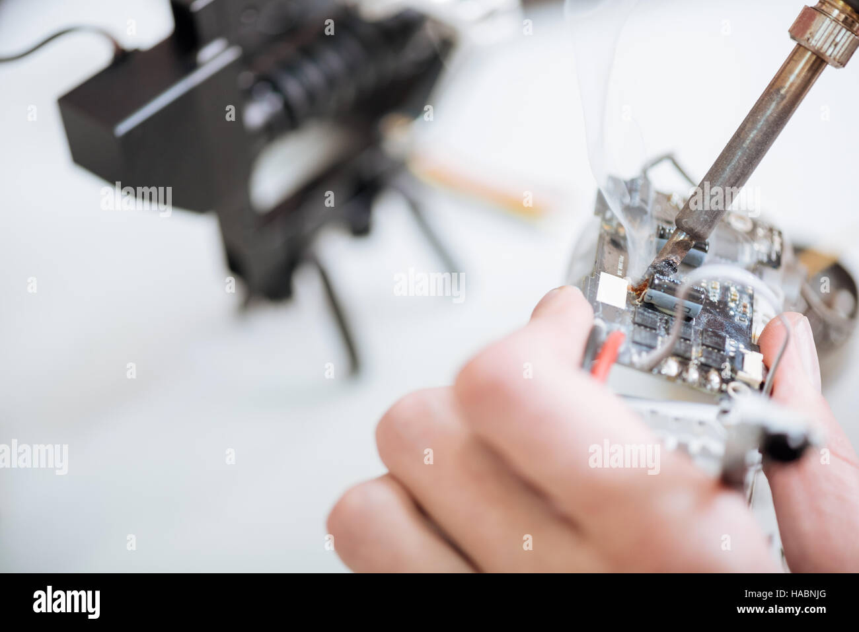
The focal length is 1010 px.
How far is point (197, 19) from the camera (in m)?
0.208
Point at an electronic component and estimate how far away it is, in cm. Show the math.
Location: (704, 305)
Edges: (595, 233), (765, 368)
Span in the image = sqrt((765 - 595)^2 + (368 - 233)^2) = 217 px
Real span: about 4.4 cm
Distance = focal length * real span / span in the image = 1010 * 4.4 / 217 = 20.5 cm
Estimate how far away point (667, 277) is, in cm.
20.7
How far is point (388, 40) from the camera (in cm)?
31.1
